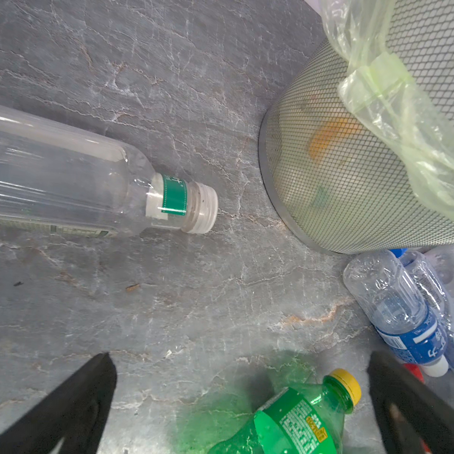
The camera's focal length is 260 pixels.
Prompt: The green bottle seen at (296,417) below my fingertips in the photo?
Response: yes

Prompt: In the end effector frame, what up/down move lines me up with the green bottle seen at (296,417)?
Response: down: 12.6 cm

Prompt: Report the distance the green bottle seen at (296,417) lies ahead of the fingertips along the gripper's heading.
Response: about 5.2 cm

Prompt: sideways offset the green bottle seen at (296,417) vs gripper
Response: right: 4.8 cm

